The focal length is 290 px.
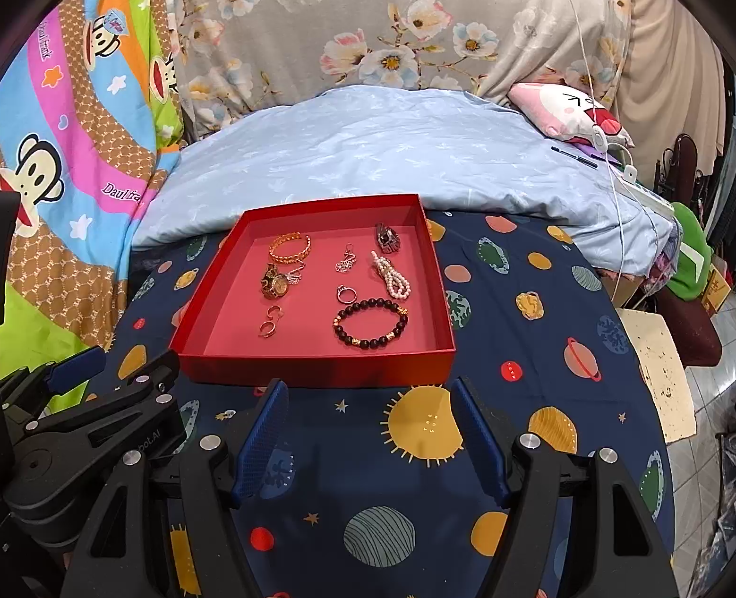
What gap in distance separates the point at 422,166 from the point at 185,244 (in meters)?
0.44

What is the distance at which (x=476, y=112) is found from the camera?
798mm

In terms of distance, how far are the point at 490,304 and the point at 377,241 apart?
0.16 meters

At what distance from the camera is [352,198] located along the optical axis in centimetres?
36.4

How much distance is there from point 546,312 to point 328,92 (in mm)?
1089

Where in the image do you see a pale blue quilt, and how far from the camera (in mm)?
(391, 149), 537 mm

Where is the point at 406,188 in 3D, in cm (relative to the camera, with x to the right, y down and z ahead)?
(5.6, -16.0, 40.1)

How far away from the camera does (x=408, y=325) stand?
0.903 ft

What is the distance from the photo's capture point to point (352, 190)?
405 mm

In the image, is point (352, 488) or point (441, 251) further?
point (441, 251)

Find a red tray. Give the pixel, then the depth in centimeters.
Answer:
(316, 368), 21.1 centimeters

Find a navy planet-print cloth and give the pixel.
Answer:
(509, 418)

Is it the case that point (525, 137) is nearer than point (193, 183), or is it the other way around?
point (193, 183)

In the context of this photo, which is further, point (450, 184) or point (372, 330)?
point (450, 184)

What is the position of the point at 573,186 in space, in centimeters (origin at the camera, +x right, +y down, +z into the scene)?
(39.4, -22.1, 43.2)

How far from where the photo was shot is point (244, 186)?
18.33 inches

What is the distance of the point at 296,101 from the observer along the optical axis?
940mm

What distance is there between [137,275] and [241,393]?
1.348 ft

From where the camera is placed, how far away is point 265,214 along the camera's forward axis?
37.9cm

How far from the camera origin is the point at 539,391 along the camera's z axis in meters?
0.21
